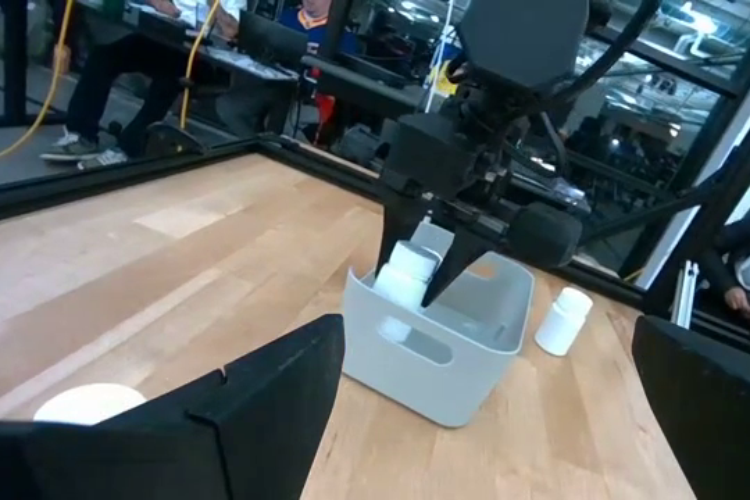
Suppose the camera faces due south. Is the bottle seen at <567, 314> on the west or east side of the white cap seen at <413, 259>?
west
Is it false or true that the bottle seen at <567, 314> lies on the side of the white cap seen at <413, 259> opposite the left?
true
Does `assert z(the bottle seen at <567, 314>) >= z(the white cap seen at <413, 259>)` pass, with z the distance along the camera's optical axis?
yes
